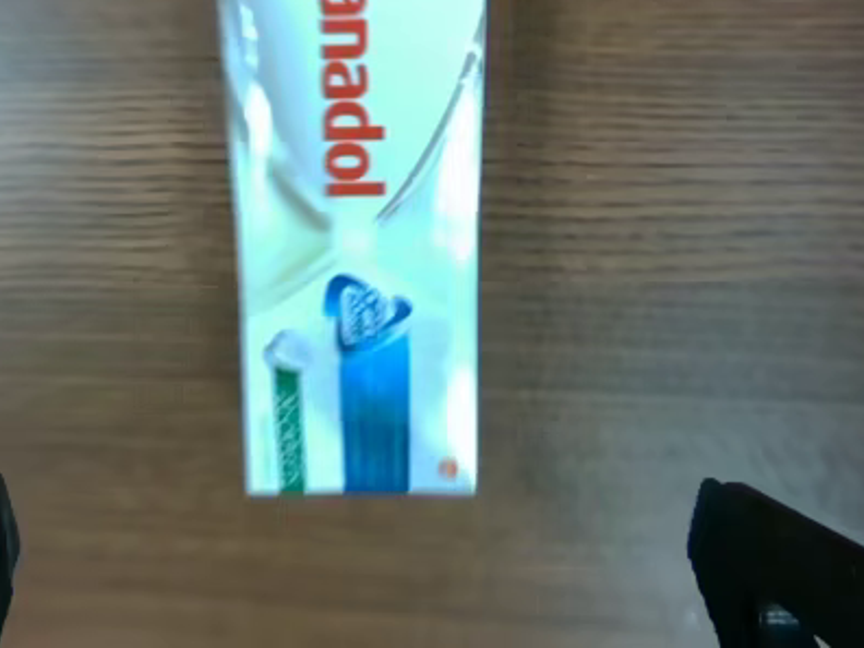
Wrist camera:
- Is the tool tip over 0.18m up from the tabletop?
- no
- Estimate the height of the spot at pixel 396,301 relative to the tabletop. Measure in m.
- 0.027m
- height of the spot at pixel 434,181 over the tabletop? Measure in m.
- 0.027m
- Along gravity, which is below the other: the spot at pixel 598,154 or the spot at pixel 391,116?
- the spot at pixel 598,154
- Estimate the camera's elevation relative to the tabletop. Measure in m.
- 0.165m
